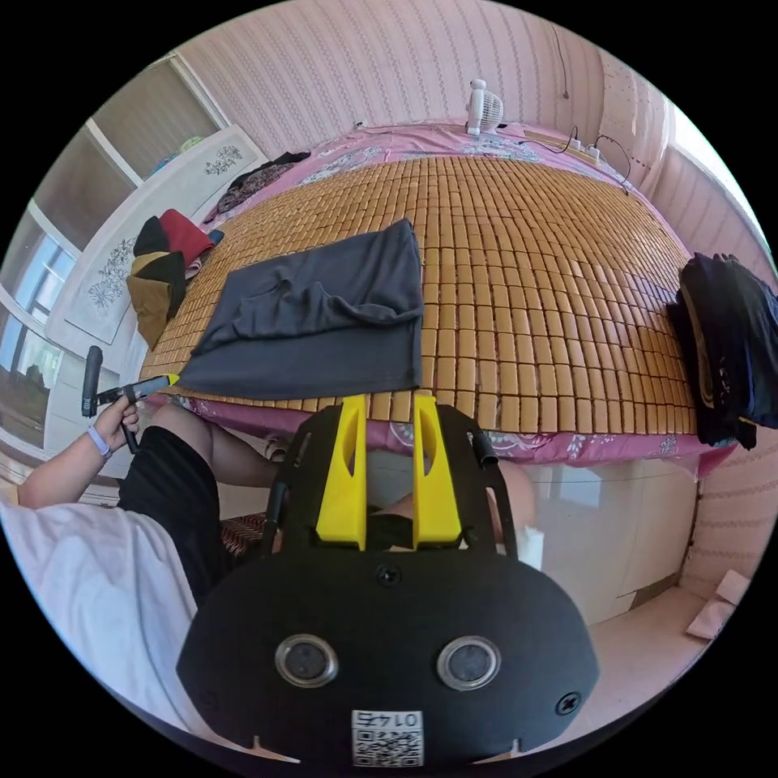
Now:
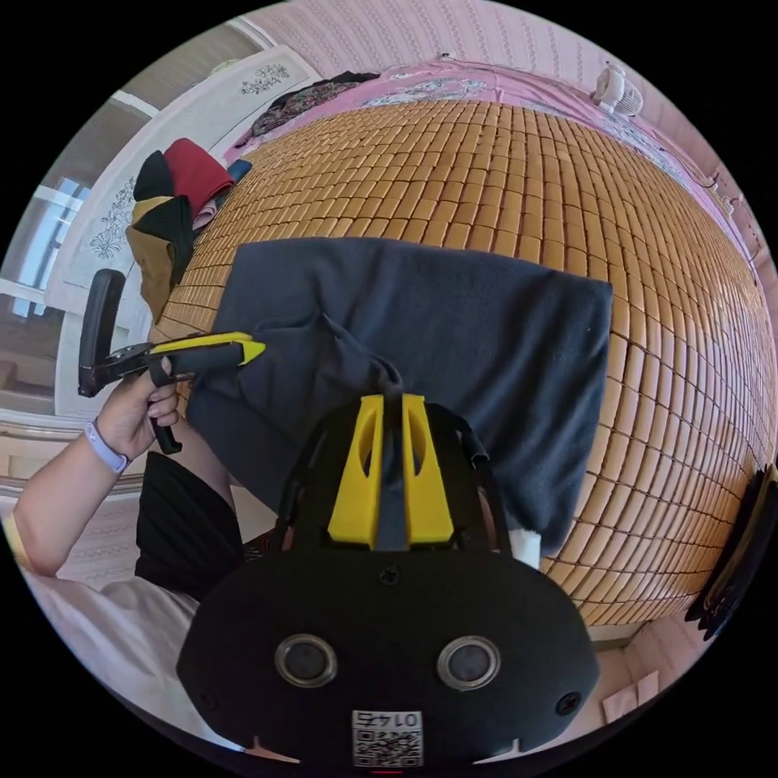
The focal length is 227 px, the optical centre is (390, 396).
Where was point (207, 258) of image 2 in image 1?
[198, 295]
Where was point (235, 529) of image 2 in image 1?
[215, 487]
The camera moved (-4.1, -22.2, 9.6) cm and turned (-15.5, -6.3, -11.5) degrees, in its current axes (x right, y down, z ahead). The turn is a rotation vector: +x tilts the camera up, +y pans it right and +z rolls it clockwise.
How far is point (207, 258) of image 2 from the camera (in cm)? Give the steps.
In image 1: (198, 295)
Lens distortion: too large to triangulate
Depth ≈ 30.6 cm
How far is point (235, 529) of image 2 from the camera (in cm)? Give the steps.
In image 1: (215, 487)
Lens distortion: too large to triangulate
Depth ≈ 29.9 cm
